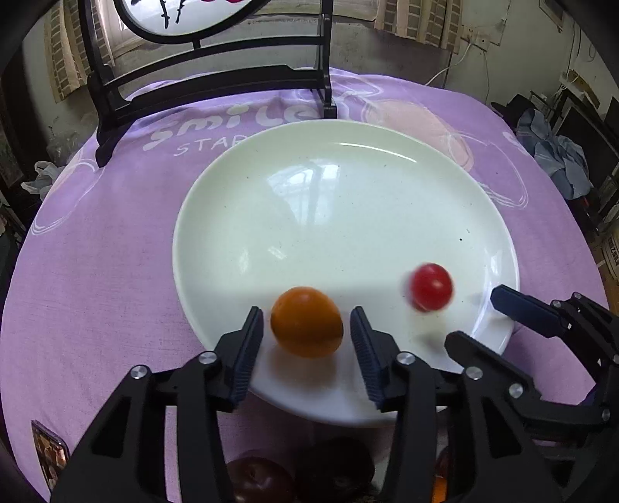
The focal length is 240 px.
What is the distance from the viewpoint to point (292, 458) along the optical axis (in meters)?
0.099

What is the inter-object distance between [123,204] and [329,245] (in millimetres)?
208

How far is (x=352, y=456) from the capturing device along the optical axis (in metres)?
0.086

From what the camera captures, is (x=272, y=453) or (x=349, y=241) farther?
(x=349, y=241)

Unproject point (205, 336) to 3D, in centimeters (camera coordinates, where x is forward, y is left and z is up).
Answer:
(10.2, 4.8, -3.9)

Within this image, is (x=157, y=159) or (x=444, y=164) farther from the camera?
(x=157, y=159)

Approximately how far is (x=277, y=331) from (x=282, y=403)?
0.112 ft

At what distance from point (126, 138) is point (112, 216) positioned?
197 mm

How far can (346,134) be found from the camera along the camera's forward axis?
0.215 metres

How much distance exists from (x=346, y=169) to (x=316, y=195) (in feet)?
0.148

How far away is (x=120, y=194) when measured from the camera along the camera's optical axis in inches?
7.61

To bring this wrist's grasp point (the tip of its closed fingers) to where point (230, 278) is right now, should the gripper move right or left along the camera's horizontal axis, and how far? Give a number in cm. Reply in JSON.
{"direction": "left", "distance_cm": 4.8}

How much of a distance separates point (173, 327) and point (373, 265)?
0.144m

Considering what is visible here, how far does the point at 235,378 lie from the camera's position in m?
0.071

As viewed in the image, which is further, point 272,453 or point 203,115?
point 203,115

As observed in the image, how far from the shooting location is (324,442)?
101 mm

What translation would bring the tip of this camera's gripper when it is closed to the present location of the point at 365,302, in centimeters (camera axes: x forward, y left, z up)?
(1.6, -3.9, 0.4)

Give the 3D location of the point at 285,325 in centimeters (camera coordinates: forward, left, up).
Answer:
(10.5, 0.9, -3.2)

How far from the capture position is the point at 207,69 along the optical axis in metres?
0.655

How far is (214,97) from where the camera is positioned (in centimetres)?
26.9

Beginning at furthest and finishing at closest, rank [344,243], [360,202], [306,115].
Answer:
1. [306,115]
2. [360,202]
3. [344,243]

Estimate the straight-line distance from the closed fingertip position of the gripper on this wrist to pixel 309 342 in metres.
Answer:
0.026

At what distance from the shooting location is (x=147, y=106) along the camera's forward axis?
251mm

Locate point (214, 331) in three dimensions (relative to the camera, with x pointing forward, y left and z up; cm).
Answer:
(10.9, 4.6, -3.9)

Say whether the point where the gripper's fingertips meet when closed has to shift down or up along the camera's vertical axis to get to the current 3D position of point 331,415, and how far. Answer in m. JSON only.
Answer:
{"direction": "down", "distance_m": 0.035}

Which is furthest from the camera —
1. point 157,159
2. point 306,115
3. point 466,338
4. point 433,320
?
point 306,115

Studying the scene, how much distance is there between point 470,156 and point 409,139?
0.117m
